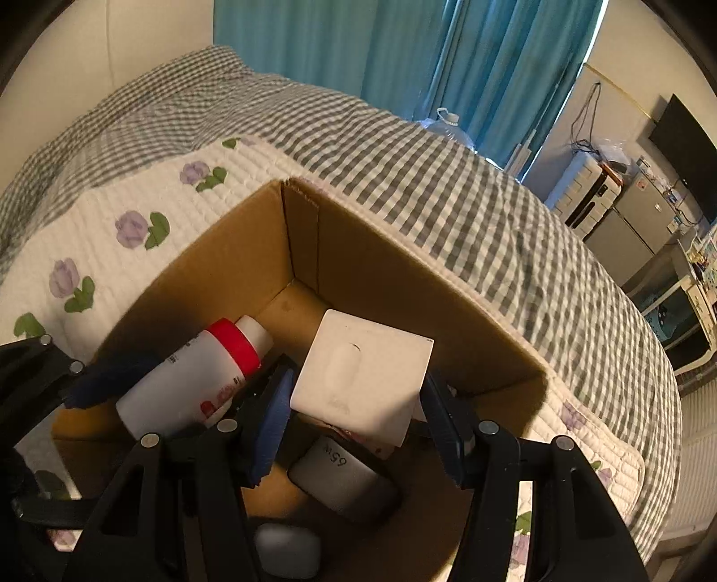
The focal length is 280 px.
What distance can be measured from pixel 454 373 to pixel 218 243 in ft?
0.529

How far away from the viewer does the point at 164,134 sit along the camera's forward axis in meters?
0.296

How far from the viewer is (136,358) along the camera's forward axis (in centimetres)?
10.0

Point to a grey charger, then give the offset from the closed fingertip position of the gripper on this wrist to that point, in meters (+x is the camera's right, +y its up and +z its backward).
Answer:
[345,479], offset (-0.009, -0.072, -0.011)

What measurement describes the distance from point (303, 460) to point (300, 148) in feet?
1.081

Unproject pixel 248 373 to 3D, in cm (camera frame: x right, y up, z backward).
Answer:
(-5.3, -3.6, -12.4)

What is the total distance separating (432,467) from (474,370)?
67mm

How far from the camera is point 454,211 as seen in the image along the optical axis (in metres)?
0.272

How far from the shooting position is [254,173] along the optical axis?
0.906ft

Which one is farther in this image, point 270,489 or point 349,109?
point 349,109

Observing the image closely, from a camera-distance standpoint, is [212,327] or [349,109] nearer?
[212,327]

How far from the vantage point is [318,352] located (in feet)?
0.387

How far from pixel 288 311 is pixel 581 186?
5.138ft

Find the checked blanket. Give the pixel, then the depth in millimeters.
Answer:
(403,157), 306 millimeters

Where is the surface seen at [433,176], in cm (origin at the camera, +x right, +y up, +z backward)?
(8.7, 14.5, -29.2)

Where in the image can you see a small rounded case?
(289, 553)

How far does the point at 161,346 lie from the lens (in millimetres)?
130

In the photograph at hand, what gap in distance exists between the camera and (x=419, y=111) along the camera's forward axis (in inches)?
65.56

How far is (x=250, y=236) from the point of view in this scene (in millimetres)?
153

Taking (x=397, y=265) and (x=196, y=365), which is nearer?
(x=196, y=365)

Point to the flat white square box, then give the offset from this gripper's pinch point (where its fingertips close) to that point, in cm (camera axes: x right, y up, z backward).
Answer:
(363, 372), offset (0.1, 0.6, 1.6)
